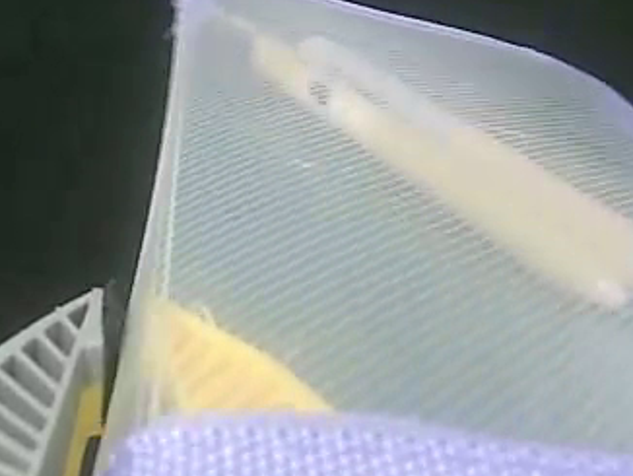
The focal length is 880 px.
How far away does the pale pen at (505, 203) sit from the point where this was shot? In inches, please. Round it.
10

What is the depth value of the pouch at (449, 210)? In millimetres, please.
242

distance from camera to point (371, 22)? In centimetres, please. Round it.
28

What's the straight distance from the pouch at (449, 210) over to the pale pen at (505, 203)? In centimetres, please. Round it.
2

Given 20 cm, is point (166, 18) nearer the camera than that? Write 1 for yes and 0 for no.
0

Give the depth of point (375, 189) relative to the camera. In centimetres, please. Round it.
24

